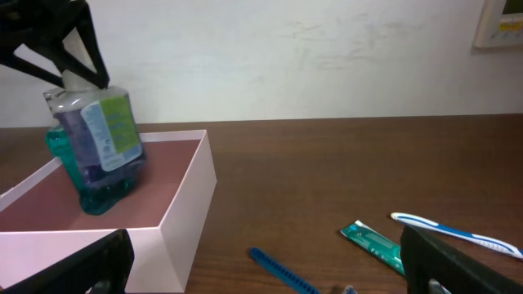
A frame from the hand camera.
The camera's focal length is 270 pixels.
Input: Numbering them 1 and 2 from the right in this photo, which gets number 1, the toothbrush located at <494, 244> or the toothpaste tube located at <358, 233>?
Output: The toothbrush
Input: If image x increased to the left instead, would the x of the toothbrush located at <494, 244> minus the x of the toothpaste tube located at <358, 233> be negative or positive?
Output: Negative
